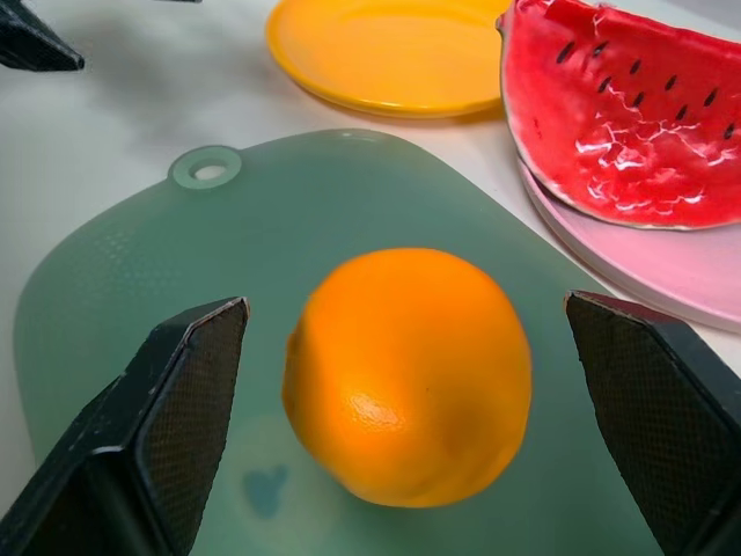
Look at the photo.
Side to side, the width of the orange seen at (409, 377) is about 6.1 cm.
